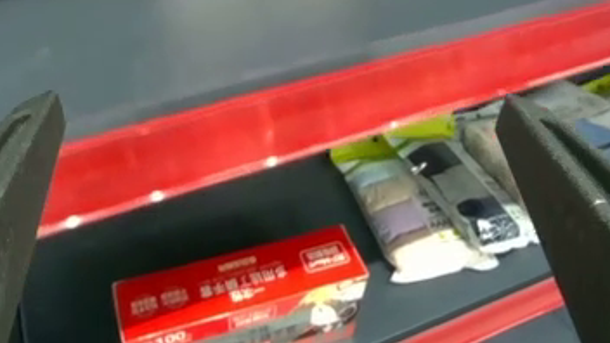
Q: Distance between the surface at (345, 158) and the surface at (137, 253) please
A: 31.8 cm.
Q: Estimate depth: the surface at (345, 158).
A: 82.4 cm.
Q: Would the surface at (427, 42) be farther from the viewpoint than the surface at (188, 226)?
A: Nope.
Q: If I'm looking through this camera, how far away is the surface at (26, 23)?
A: 31.7 cm.
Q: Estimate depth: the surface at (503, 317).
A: 75.2 cm.
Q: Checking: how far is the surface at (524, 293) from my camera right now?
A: 74.2 cm.
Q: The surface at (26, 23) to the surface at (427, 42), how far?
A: 23.5 cm.
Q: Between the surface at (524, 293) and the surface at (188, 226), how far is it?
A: 43.5 cm.
